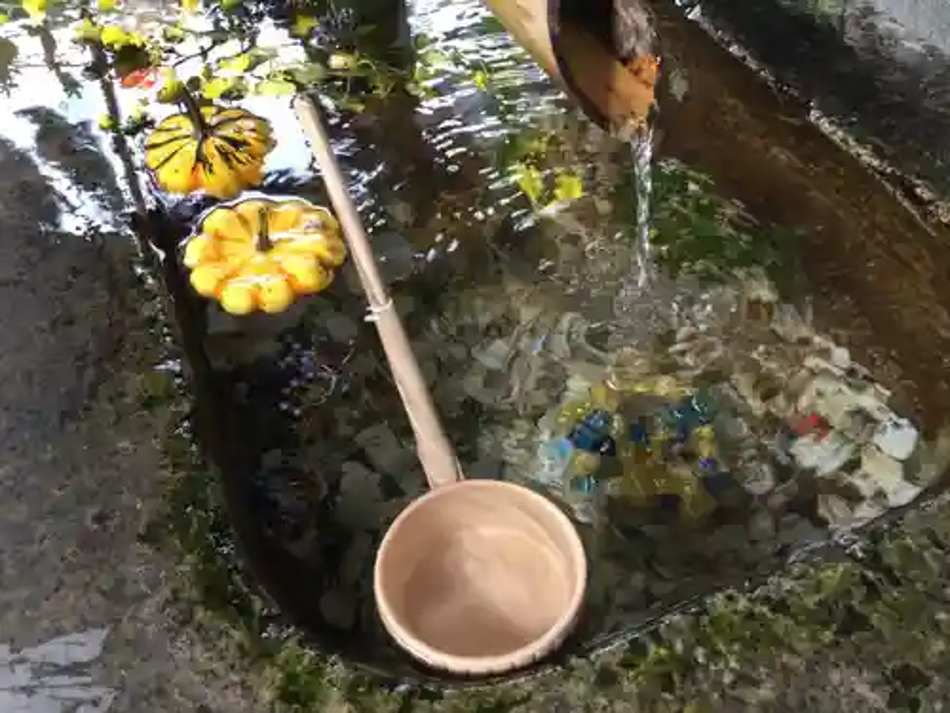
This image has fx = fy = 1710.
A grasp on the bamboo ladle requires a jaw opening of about 8.6 cm.
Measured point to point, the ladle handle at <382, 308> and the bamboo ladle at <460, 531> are 14.9 cm apart.
